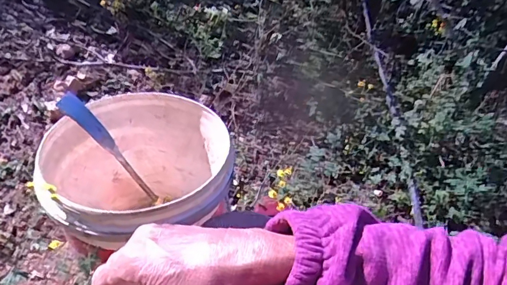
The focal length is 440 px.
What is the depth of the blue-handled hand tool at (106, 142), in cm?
69.6
